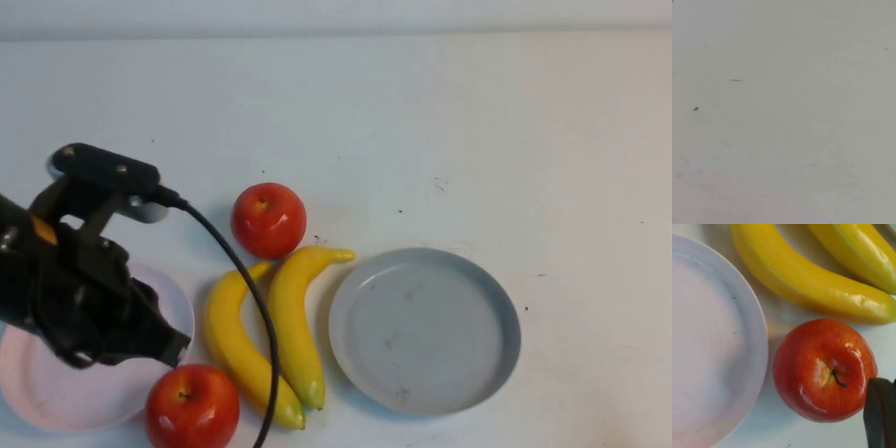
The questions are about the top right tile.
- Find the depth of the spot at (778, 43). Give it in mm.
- 403 mm
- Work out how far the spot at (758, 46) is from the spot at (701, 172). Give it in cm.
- 14.9 cm
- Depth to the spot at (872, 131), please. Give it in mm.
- 327 mm
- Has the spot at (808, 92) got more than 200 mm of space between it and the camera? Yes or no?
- Yes
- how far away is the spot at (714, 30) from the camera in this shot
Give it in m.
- 0.412 m
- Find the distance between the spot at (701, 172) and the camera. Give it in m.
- 0.287 m
